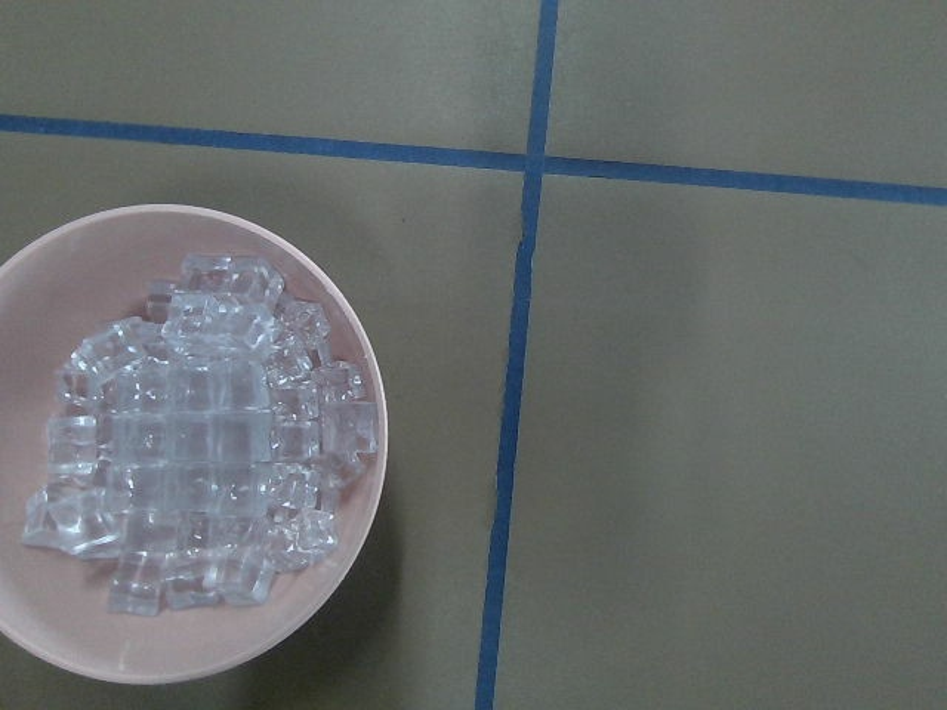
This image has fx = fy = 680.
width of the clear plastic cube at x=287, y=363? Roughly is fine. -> 0.02 m
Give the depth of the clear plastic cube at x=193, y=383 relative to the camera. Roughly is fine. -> 0.33 m
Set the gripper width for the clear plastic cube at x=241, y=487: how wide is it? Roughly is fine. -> 0.02 m
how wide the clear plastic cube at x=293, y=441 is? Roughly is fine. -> 0.02 m
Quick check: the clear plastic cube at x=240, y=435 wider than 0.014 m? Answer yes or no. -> yes
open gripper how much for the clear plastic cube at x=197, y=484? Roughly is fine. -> 0.02 m
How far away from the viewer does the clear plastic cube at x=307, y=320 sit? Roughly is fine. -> 0.34 m
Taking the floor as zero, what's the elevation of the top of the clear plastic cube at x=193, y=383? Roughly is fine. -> 0.06 m
